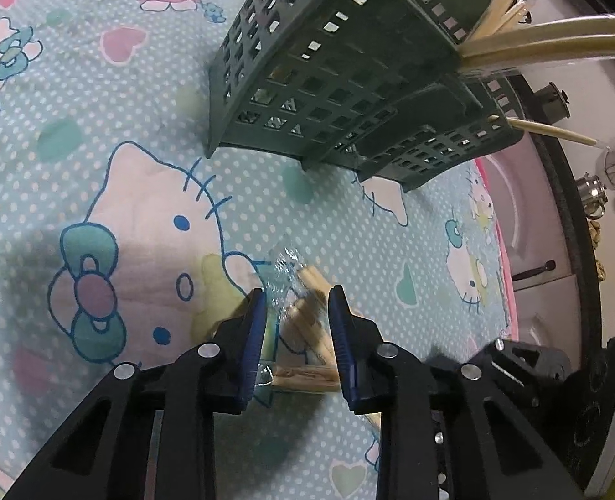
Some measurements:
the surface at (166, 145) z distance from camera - 10.8 cm.
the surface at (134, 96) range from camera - 10.1 cm.
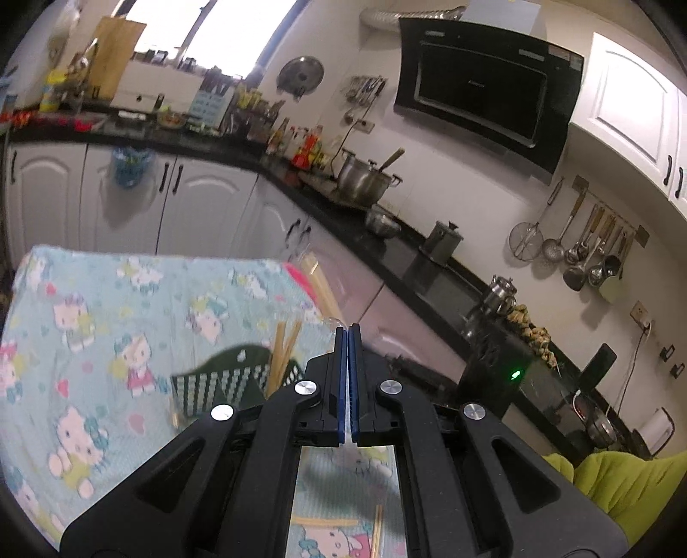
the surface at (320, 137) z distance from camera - 139.6 cm.
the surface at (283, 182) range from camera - 101.7 cm.
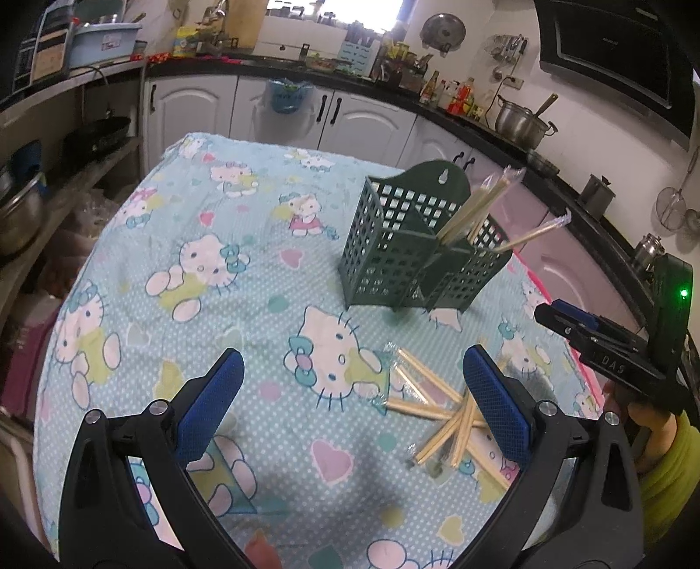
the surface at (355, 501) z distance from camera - 15.1 cm.
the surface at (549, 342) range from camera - 36.0 cm.
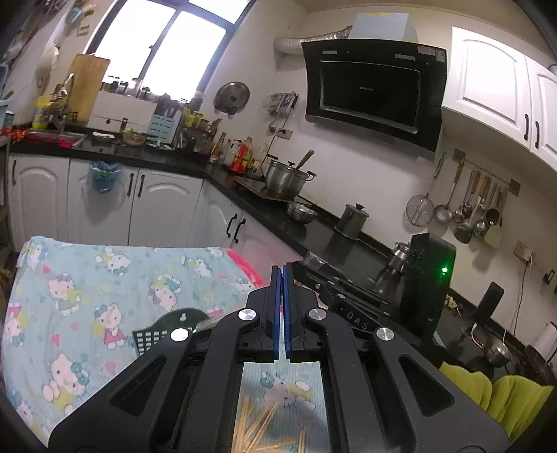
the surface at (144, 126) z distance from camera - 123.5 cm.
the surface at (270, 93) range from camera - 173.5 cm.
